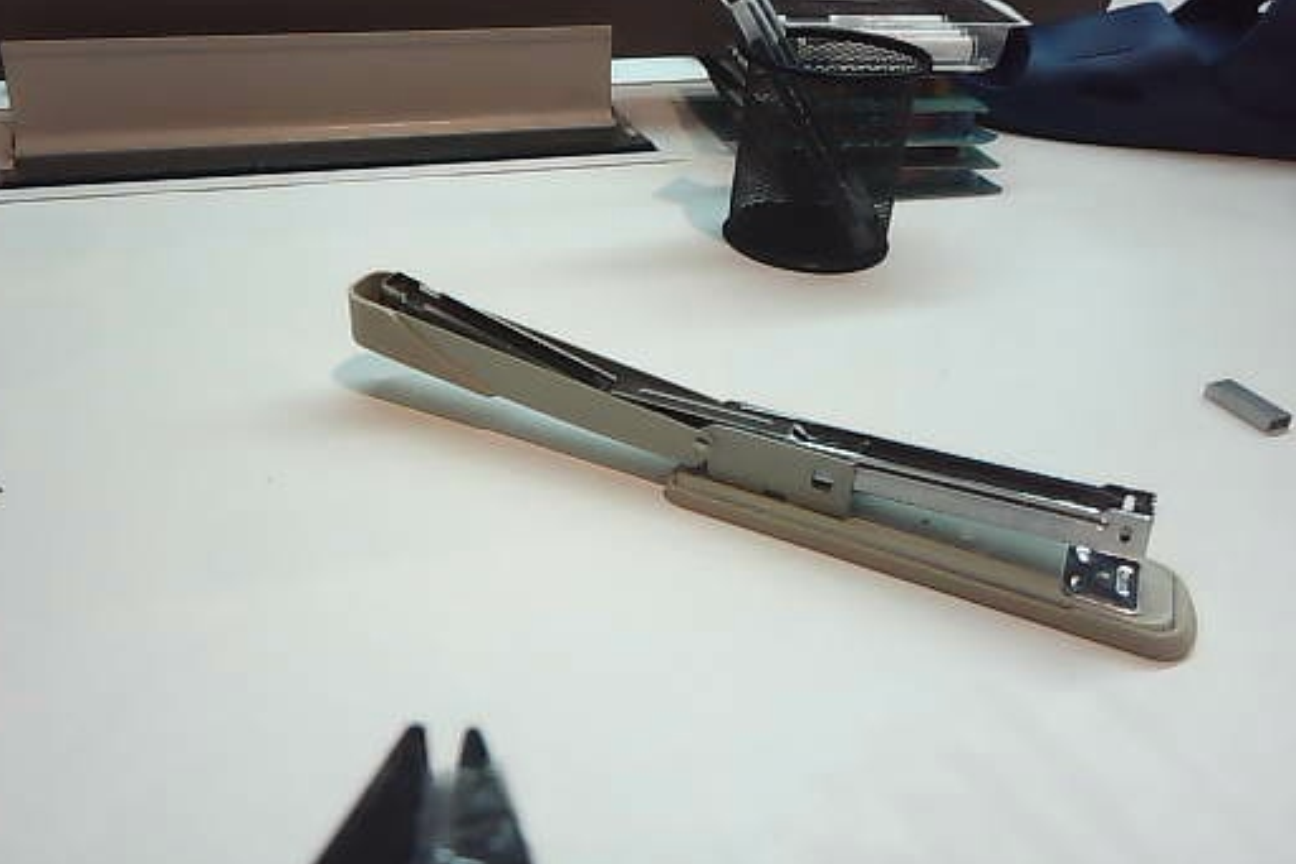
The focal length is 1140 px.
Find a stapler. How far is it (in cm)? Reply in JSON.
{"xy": [781, 461], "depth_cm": 37.3}
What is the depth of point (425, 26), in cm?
75.7
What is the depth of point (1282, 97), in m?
0.705
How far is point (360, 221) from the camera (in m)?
0.592
